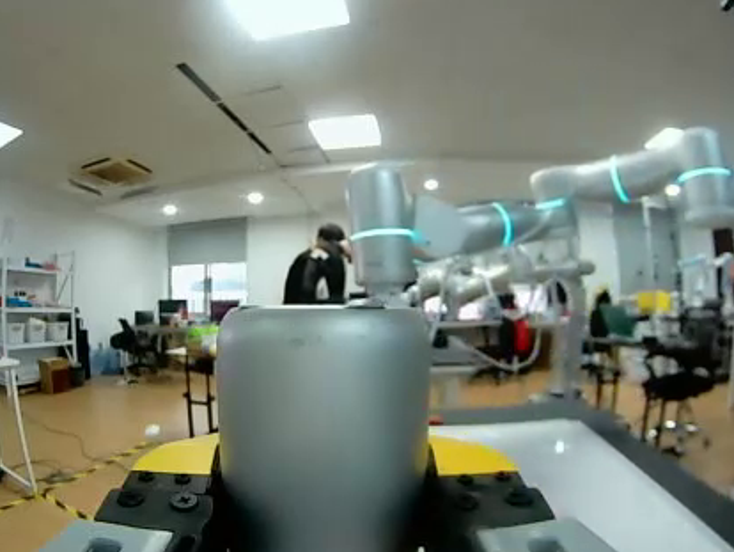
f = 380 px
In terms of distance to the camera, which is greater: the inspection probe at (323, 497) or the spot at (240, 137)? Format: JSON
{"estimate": "spot at (240, 137)"}
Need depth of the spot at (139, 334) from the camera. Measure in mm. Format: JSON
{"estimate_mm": 4354}
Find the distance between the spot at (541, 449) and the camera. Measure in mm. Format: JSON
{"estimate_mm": 533}
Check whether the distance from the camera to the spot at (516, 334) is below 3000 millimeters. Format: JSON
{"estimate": false}
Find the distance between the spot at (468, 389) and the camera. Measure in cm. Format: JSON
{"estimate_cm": 384.2}
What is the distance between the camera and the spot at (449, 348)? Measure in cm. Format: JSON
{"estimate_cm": 200.5}
